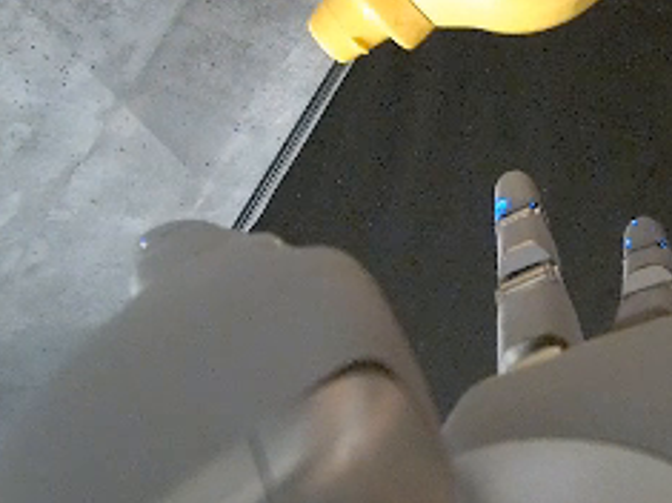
Of the two, the spot at [244, 144] and the spot at [441, 110], which is closest to the camera? the spot at [441, 110]
As seen in the photo, which lies farther from the camera: the spot at [307, 241] or the spot at [453, 107]? the spot at [307, 241]
Find the depth of the spot at [112, 207]. roughly 1191 millimetres
What distance separates the spot at [147, 75] from the camera? roughly 1038 millimetres
So how far away from us is the spot at [273, 198] in this picture? roughly 1099 millimetres
Based on this photo, what's the distance between the spot at [453, 107] and the spot at [441, 110]? roughly 20 millimetres
How far does the spot at [244, 144] sit from the spot at [307, 241]? roughly 251 millimetres
Tell me the distance between the spot at [147, 75] and the spot at [112, 207]. roughly 239 millimetres
